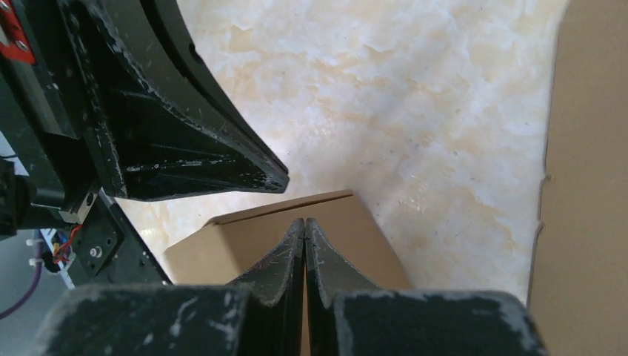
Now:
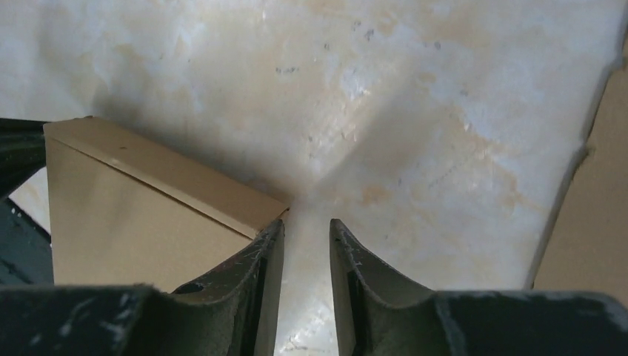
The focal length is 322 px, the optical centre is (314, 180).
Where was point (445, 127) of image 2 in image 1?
[463, 198]
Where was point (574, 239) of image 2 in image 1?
[555, 272]
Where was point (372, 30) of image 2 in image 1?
[418, 144]
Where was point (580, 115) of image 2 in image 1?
[541, 192]
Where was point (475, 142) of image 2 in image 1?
[482, 207]
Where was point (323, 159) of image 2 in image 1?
[386, 218]
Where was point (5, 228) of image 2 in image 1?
[131, 267]
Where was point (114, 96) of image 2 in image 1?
hidden
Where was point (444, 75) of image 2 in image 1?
[460, 169]
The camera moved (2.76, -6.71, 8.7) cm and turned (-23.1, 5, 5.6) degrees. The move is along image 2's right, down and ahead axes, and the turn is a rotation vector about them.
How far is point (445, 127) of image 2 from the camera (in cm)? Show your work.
In image 1: (463, 198)
Lens distortion: small
Without the rotation = (463, 198) rotated by (23.1, -5, -5.6) degrees = (433, 51)
Disparity in y = 51 − 127 = -76 px
Pixels from centre = 51 − 180 = -129 px
Depth = (focal length × move down − pixels from centre × move ahead) ÷ disparity = (322 × (-6.71) − (-129) × 8.7) ÷ (-76) = (-2160.62 − (-1122.3)) ÷ (-76) = -1038.32 ÷ (-76) = 13.7 cm
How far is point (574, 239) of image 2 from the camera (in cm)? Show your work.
In image 1: (555, 272)
Lens distortion: small
Without the rotation = (555, 272) rotated by (23.1, -5, -5.6) degrees = (511, 117)
Disparity in y = 117 − 239 = -122 px
Pixels from centre = 117 − 180 = -63 px
Depth = (focal length × move down − pixels from centre × move ahead) ÷ disparity = (322 × (-6.71) − (-63) × 8.7) ÷ (-122) = (-2160.62 − (-548.1)) ÷ (-122) = -1612.52 ÷ (-122) = 13.2 cm
